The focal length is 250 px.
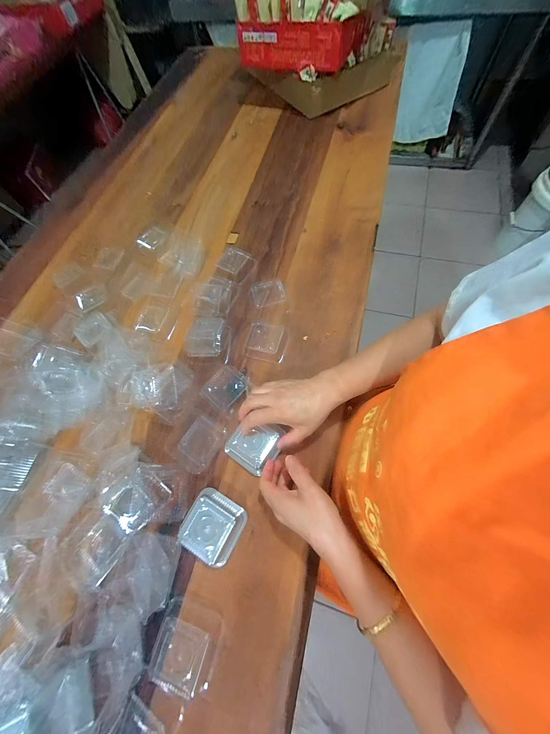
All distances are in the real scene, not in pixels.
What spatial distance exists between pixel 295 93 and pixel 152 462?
104.7cm

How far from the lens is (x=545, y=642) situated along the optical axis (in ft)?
0.384

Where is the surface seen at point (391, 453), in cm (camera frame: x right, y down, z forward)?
(10.4, 7.8, 22.7)

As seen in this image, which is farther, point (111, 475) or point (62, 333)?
point (62, 333)

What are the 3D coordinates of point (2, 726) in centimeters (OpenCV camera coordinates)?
(-28.5, 37.6, 26.1)

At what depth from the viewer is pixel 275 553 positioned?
37.2 centimetres

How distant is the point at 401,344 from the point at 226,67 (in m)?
1.053

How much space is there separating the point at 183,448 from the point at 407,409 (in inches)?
14.14

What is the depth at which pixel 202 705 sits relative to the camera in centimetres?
31.4

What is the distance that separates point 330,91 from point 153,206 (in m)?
0.579

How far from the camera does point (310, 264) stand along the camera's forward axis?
587 mm

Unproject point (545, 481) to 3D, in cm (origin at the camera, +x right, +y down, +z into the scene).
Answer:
(13.7, 5.8, 12.8)

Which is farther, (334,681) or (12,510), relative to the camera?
(334,681)

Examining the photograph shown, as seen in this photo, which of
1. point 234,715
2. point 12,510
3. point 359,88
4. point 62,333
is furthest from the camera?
point 359,88

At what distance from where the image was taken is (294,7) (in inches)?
24.35

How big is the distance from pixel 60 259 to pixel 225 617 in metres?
0.811

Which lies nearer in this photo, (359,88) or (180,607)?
(180,607)

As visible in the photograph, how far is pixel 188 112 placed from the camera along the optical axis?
3.222 ft

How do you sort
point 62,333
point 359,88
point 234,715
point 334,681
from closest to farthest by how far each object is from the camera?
point 234,715 → point 62,333 → point 359,88 → point 334,681

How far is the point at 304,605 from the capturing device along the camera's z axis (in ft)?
1.137

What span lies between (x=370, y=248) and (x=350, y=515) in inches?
20.61

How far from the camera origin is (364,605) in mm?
267

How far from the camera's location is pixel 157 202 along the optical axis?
67.5 centimetres
